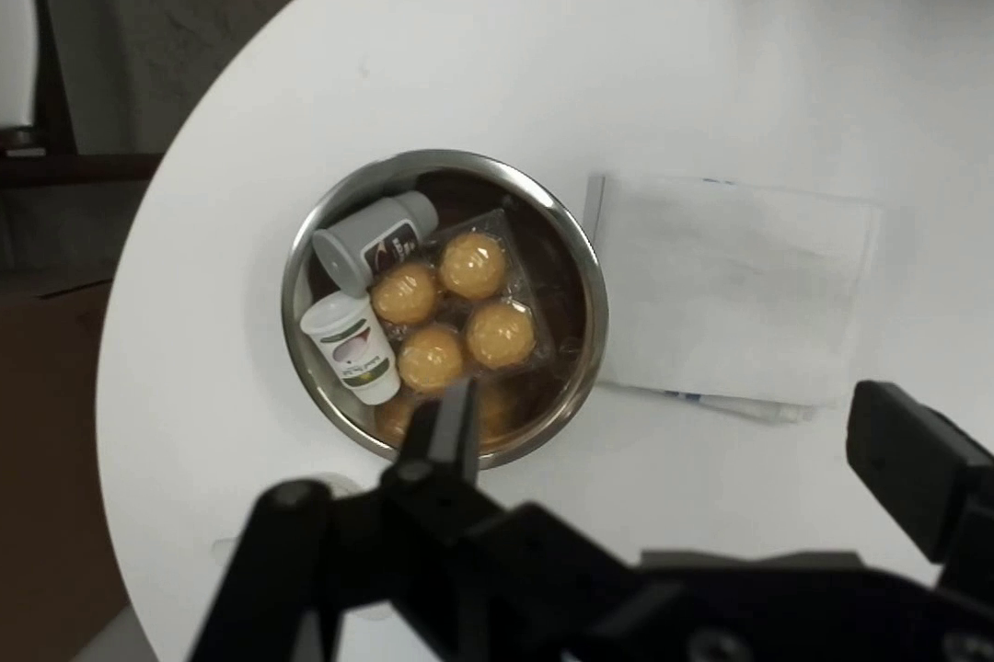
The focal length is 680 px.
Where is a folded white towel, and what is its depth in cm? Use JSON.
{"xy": [734, 285], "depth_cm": 43.8}
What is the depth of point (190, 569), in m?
0.59
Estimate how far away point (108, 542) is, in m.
1.14
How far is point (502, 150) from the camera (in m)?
0.46
